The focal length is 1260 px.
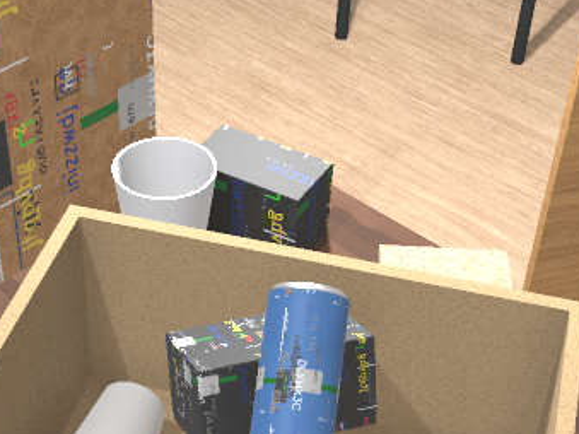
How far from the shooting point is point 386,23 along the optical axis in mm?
2852

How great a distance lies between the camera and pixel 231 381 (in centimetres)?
81.0

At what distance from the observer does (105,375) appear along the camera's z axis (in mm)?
1025

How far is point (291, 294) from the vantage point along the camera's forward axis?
79.5 cm

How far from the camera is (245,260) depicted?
2.993 ft

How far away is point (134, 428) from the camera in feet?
2.968

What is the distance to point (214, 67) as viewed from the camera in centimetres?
267.9

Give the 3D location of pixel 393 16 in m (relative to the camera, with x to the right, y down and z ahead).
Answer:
(0.232, -0.447, 2.877)

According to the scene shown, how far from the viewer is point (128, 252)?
0.935 meters

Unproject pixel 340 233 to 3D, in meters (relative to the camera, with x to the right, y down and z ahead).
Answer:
(0.048, 0.016, 1.194)

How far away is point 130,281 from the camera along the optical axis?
95.3 centimetres

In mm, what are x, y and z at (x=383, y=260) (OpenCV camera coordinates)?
(80, 37, 1078)
